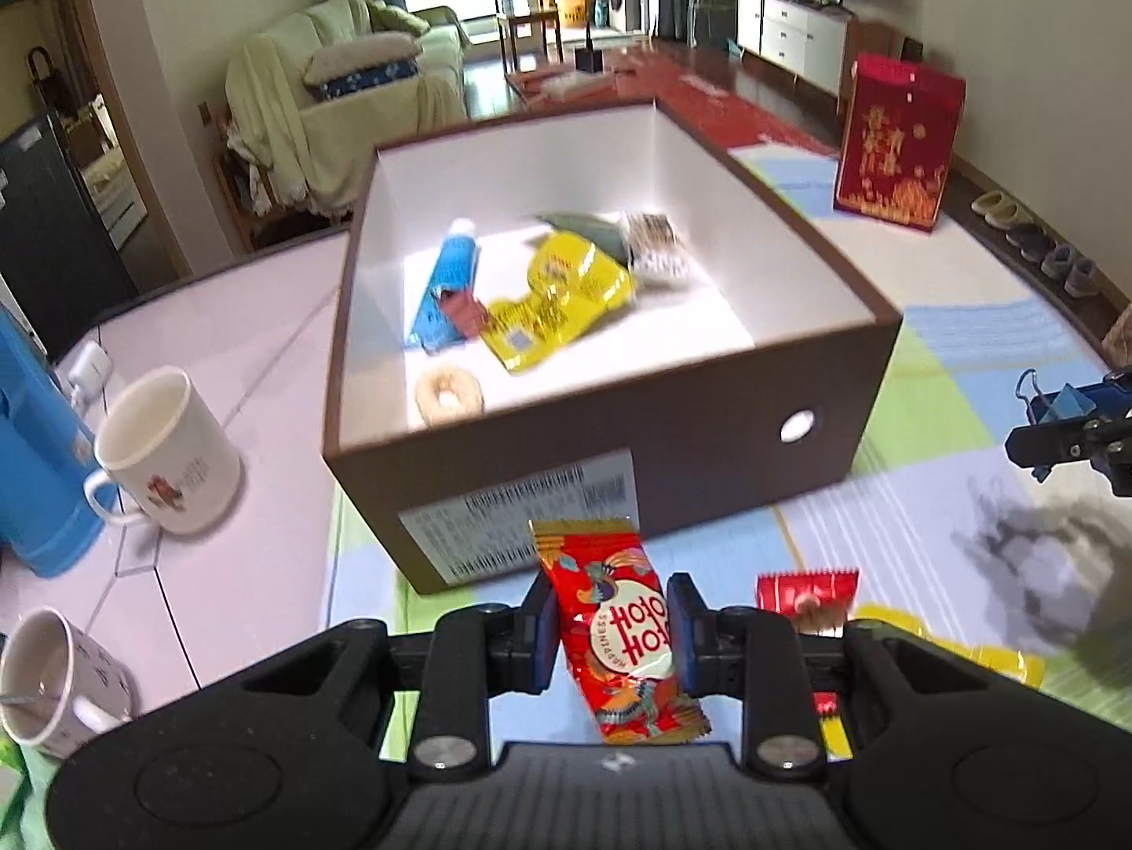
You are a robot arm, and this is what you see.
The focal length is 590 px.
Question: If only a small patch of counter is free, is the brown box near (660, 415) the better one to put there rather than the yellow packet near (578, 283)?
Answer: No.

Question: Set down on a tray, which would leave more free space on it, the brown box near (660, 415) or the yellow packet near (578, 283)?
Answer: The yellow packet.

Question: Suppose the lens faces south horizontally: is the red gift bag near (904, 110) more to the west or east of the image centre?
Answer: West.

